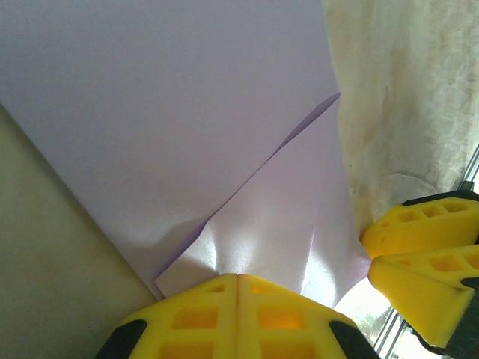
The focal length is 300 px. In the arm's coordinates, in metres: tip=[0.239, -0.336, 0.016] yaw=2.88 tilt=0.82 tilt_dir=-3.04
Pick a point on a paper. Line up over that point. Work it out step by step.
Paper: at (153, 102)
Where the gripper would land: (231, 286)
Offset right in the picture ≈ -0.025 m
Offset up in the picture ≈ 0.056 m
Picture right, in the arm's axes = (cos(yaw), sin(yaw)) = (cos(2.88), sin(2.88)) = (-0.966, 0.259)
Picture up, in the arm's axes = (-sin(yaw), cos(yaw)) = (-0.259, -0.966)
Move = offset right · picture right + offset up · picture up = -0.025 · (-0.966, 0.259) + 0.056 · (-0.259, -0.966) = (0.010, -0.061) m
Target = tip + move = (0.239, -0.336) + (0.010, -0.061) = (0.249, -0.397) m
Length of the move = √(0.010² + (-0.061)²) = 0.062 m
Lined up before moving (within 0.02 m)? 0.062 ≥ 0.02, so no
